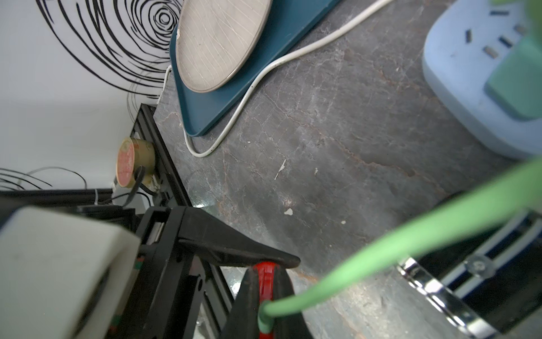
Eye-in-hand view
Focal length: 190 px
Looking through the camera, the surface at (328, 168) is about 18.1 cm away.
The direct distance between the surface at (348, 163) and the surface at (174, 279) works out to 15.5 cm.
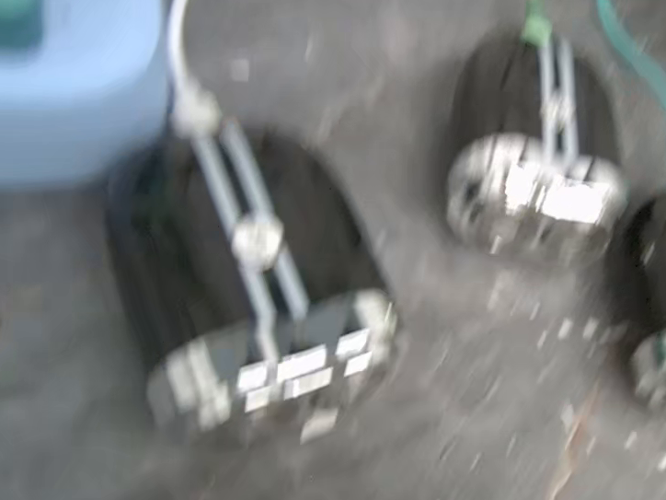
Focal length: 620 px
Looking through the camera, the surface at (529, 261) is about 19.4 cm away.
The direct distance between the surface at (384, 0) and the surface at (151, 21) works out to 9.2 cm.
